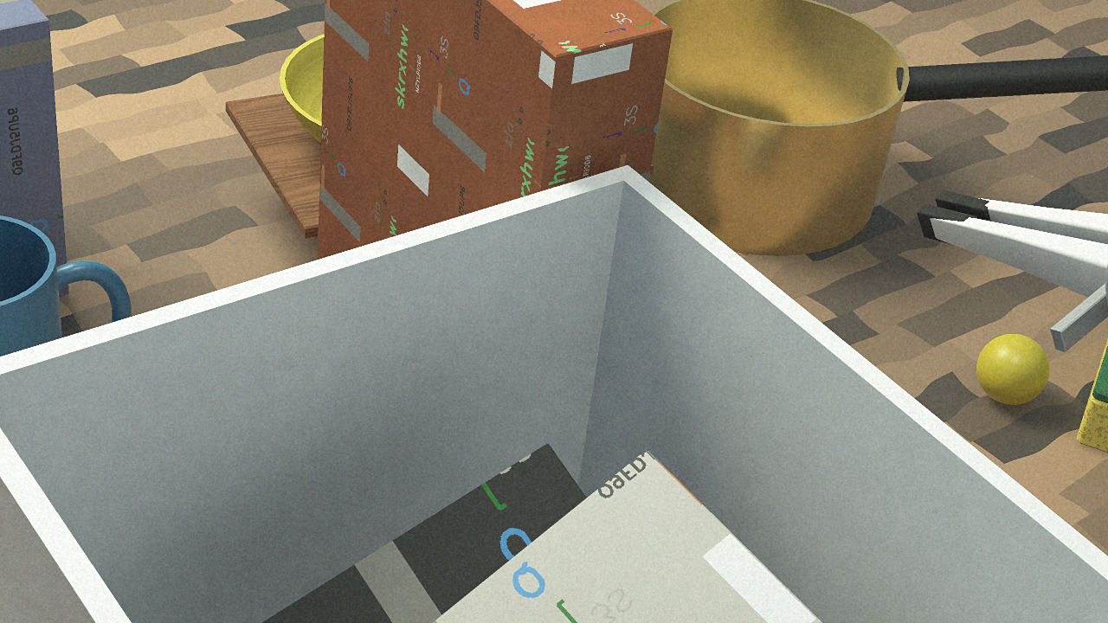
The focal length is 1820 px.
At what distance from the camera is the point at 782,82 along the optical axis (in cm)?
123.2

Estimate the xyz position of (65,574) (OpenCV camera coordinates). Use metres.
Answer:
(-0.150, 0.081, 0.558)

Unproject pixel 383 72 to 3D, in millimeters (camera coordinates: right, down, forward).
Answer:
(-81, -113, 864)

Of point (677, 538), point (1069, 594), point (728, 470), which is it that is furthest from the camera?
point (728, 470)

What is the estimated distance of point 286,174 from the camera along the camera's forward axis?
103.1cm

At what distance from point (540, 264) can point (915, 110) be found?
1.954 feet

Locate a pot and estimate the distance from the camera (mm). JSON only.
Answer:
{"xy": [802, 82], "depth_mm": 1226}

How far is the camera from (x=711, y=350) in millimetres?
751

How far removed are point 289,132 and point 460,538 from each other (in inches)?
16.91

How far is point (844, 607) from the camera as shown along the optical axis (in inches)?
28.63

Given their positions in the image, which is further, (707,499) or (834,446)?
(707,499)

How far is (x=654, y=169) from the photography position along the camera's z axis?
1127 millimetres

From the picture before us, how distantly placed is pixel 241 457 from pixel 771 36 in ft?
2.00

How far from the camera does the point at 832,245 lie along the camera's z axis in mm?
1138

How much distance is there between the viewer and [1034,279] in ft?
3.72

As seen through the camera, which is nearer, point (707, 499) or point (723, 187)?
point (707, 499)

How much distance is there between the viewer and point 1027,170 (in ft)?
4.06

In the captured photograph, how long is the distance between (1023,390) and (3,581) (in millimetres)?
590
